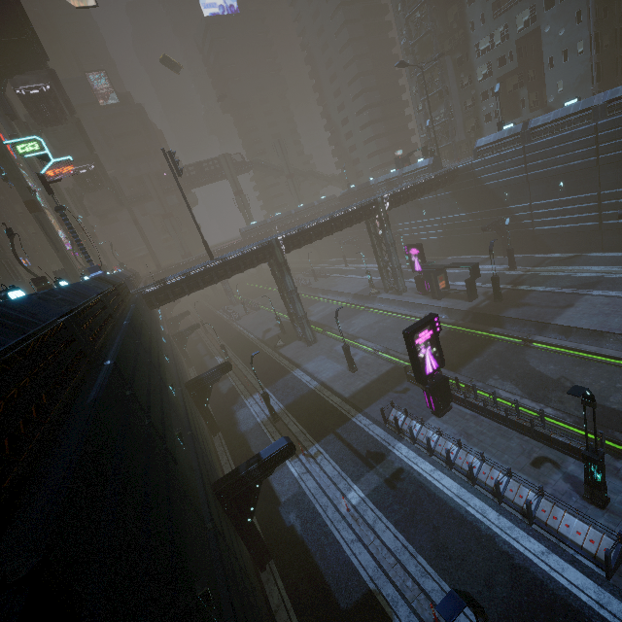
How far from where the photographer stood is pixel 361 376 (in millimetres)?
25172

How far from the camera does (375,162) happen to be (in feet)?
230

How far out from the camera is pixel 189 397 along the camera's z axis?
71.9 ft

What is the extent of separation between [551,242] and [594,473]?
3099 centimetres

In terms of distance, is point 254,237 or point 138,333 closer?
point 138,333

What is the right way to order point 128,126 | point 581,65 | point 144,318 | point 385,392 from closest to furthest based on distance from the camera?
point 144,318 < point 385,392 < point 581,65 < point 128,126

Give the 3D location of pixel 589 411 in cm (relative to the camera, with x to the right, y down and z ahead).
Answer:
(1497, 541, 1672)

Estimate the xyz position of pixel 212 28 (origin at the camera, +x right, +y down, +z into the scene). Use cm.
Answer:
(-2478, -7092, 7812)

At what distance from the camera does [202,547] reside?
8094 millimetres

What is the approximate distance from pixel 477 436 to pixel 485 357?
9359 millimetres

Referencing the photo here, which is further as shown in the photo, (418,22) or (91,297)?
(418,22)

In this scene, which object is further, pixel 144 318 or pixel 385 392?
pixel 385 392

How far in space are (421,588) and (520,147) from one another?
1538 inches

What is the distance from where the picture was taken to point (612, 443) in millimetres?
14531

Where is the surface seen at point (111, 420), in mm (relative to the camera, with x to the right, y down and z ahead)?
(-3685, 2017, 5738)

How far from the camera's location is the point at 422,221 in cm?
4791

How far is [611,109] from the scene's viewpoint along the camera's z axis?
26.3 metres

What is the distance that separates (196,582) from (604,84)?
6224 cm

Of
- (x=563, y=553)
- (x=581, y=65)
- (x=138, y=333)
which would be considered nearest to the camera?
(x=563, y=553)

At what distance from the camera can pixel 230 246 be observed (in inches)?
2443

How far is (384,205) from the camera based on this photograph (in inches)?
1406

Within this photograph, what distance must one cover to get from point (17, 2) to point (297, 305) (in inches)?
1480

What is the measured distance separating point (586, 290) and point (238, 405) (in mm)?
30858
